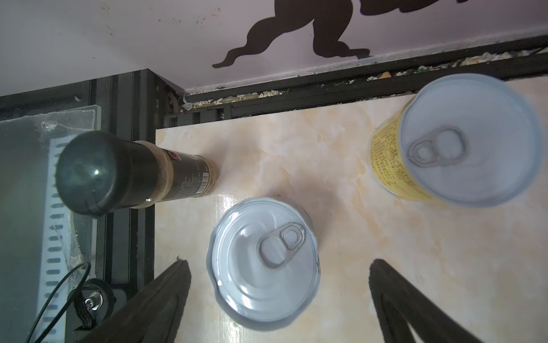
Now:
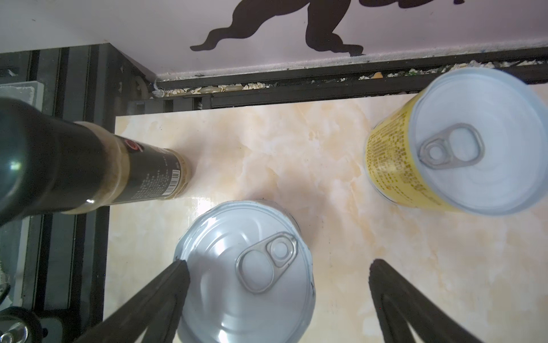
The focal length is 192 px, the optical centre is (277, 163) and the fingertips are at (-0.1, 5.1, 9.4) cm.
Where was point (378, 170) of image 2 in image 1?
[379, 167]
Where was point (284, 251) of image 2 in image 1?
[294, 237]
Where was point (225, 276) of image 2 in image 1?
[248, 256]
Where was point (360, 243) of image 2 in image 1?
[366, 233]
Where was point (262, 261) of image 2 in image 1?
[277, 245]
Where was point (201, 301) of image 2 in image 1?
[230, 275]
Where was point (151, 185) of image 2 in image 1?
[188, 186]
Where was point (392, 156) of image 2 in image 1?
[388, 155]
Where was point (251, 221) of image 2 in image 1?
[268, 214]
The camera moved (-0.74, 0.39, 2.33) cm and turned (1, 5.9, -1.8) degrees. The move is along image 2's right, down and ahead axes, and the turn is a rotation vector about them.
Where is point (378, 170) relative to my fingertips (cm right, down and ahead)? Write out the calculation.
Match in image 1: (379, 167)
Lens distortion: small
Corrected for the turn = (379, 167) rotated by (-1, -5.9, 1.8) degrees = (355, 173)
Parallax in x = 355 − 378 = -23 px
Pixels from centre = 355 − 277 = 78 px
Depth = (focal length × move right − pixels from centre × move ahead) / parallax = (192 × (-0.74) − 78 × 2.33) / (-23) = (-142.08 − 181.74) / (-23) = -323.82 / (-23) = 14.1 cm
Right of the camera = (x − centre x) × depth / focal length = (378 − 277) × 14.1 / 192 = 7.4 cm
Down from the camera = (y − centre y) × depth / focal length = (170 − 163) × 14.1 / 192 = 0.5 cm
From the fingertips = (right, down, depth) − fingertips = (7.4, 0.5, 14.1) − (-0.1, 5.1, 9.4) = (7.5, -4.6, 4.7) cm
If I closed now, would that point be between the fingertips? no
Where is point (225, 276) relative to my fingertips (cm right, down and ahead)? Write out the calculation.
Match in image 1: (248, 256)
Lens distortion: small
Corrected for the turn = (248, 256) rotated by (-1, -5.9, 1.8) degrees = (224, 261)
Parallax in y = 261 − 276 = -15 px
Pixels from centre = 261 − 163 = 98 px
Depth = (focal length × move down − pixels from centre × move ahead) / parallax = (192 × 0.39 − 98 × 2.33) / (-15) = (74.88 − 228.34) / (-15) = -153.46 / (-15) = 10.2 cm
Right of the camera ≈ -2.8 cm
Down from the camera ≈ 5.7 cm
From the fingertips = (right, down, depth) − fingertips = (-2.8, 5.7, 10.2) − (-0.1, 5.1, 9.4) = (-2.7, 0.6, 0.8) cm
If I closed now, would that point be between the fingertips? maybe
